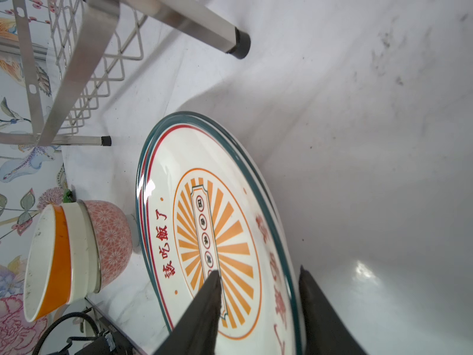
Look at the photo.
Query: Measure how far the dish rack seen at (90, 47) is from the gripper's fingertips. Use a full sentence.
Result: The straight-line distance between the gripper tips and the dish rack seen at (90, 47) is 13.7 centimeters.
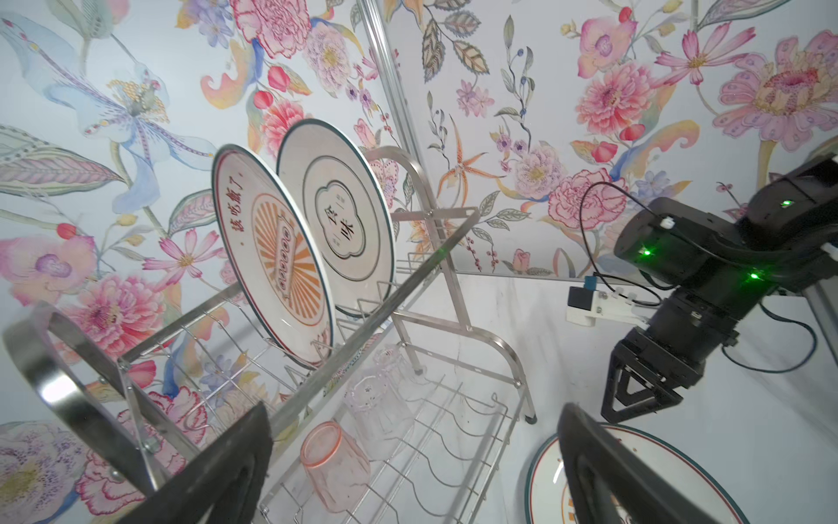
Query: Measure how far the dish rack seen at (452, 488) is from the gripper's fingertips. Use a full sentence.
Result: The straight-line distance between the gripper tips and the dish rack seen at (452, 488) is 40.0 centimeters.
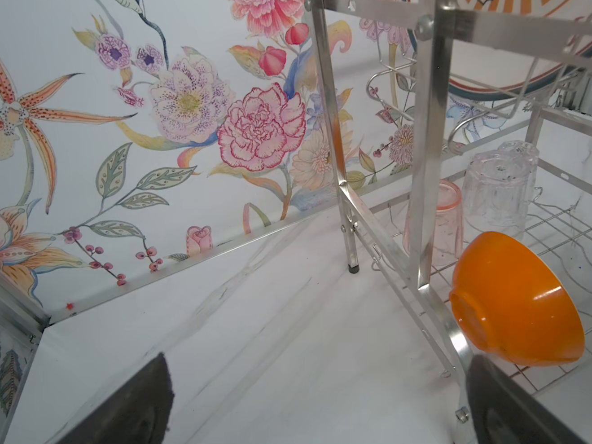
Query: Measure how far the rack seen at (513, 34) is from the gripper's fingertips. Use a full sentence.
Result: The straight-line distance between the gripper tips and the rack seen at (513, 34) is 13.3 centimeters.
